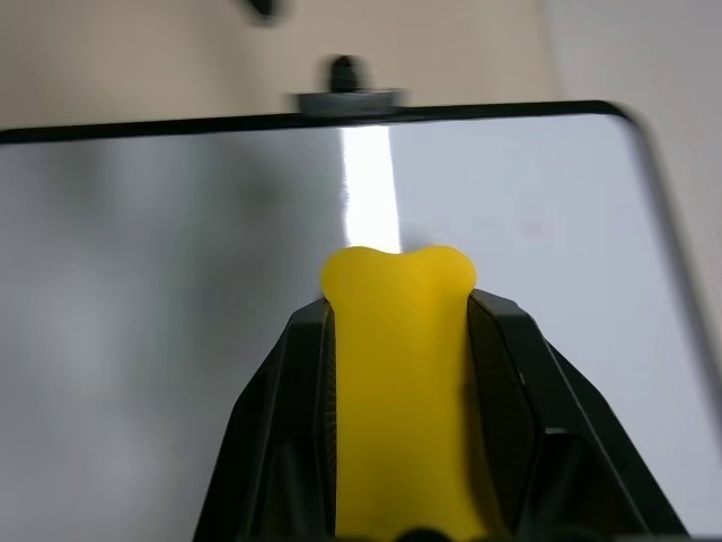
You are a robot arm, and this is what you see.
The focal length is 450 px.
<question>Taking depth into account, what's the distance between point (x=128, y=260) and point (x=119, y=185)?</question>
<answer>Roughly 0.8 inches.</answer>
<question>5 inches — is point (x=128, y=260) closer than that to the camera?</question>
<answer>Yes.</answer>
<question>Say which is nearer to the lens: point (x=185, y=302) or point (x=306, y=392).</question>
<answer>Point (x=306, y=392).</answer>
